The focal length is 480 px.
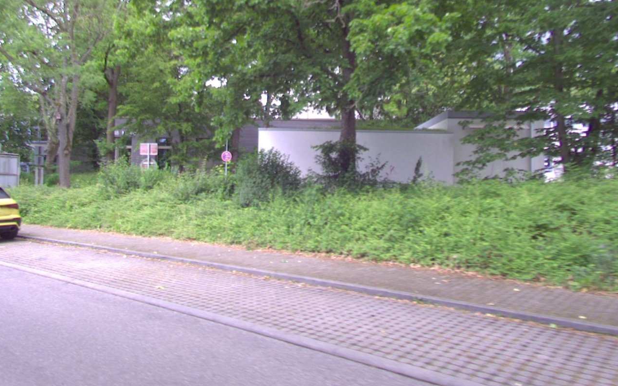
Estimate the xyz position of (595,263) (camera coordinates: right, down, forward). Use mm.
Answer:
(3765, 894, 6610)

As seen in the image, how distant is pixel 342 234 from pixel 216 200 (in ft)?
15.5

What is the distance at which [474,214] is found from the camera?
27.4ft

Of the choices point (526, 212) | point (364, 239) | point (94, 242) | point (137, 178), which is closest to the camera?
point (526, 212)

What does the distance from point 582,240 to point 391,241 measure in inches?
112

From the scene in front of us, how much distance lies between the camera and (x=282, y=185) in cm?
1308

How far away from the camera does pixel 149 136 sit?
3277 centimetres

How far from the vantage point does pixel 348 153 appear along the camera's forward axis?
1410cm

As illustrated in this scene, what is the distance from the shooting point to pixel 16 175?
70.6 feet

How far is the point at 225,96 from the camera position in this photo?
13097mm

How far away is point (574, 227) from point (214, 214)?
24.5ft

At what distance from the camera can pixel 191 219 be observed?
11.9 meters

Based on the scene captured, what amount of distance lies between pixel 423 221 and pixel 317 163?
303 inches

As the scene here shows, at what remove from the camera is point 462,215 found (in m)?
8.50

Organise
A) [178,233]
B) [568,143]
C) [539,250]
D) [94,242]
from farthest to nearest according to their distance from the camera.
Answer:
[568,143]
[178,233]
[94,242]
[539,250]

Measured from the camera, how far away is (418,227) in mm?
8528

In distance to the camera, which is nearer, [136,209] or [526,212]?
[526,212]

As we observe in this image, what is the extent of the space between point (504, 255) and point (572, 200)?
184 centimetres

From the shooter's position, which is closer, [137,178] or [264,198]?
[264,198]

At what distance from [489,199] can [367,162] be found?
7690mm

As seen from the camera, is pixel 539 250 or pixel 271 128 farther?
pixel 271 128

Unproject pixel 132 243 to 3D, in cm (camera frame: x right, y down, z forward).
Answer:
(-397, 110, 1072)

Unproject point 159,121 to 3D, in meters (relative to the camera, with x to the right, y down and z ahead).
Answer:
(-10.43, -4.87, 32.94)
